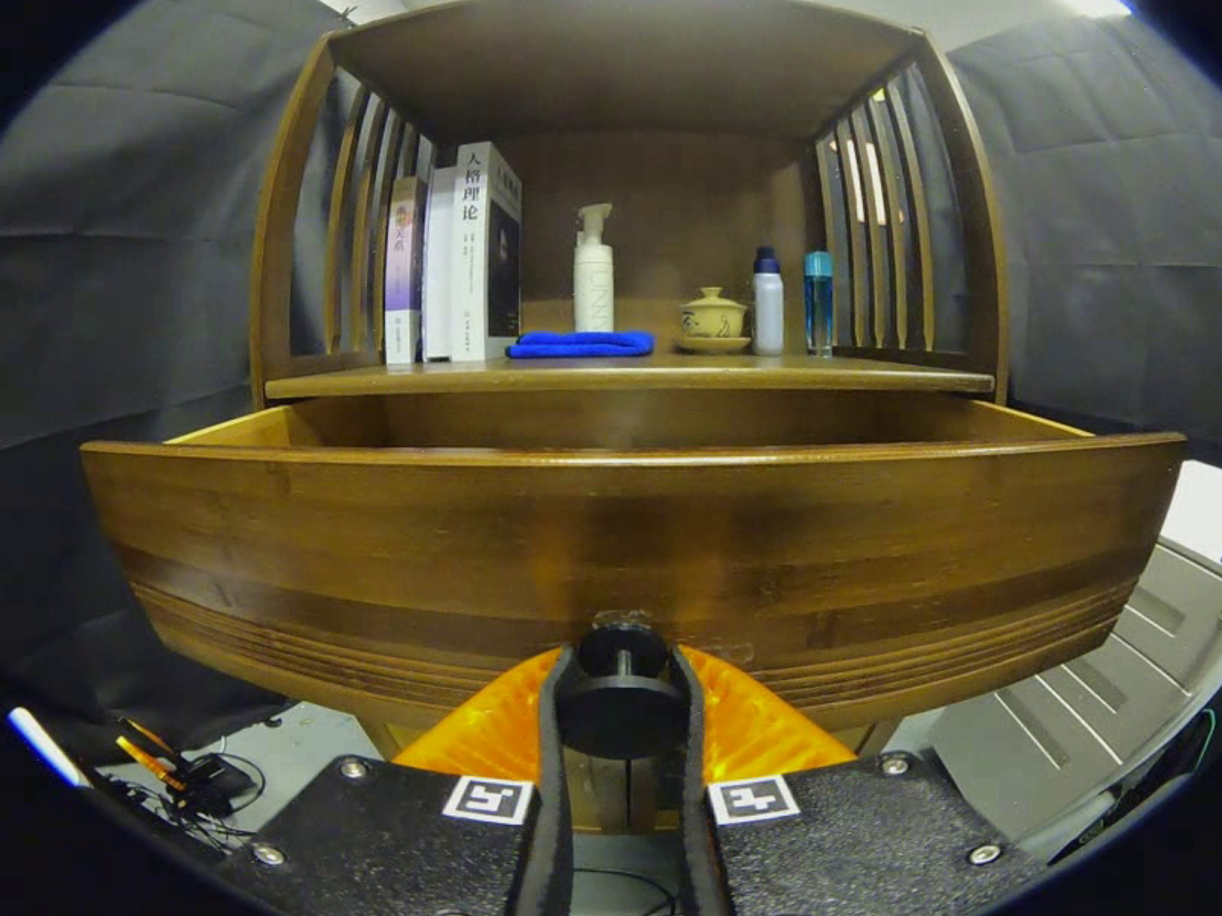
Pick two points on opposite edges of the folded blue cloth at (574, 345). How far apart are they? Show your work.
True span ≈ 14.0 cm
Edges: (511, 346), (653, 344)
Apparent span = √((653 - 511)² + (346 - 344)²) = 142 px
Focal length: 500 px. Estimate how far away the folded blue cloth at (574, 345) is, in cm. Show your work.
Depth = focal length × true span / apparent span = 500 × 14.0 / 142 = 49.3 cm
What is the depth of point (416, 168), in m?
0.479
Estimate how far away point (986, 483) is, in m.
0.137
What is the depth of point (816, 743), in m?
0.080
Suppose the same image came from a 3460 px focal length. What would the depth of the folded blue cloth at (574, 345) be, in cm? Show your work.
Depth = focal length × true span / apparent span = 3460 × 14.0 / 142 = 341.1 cm
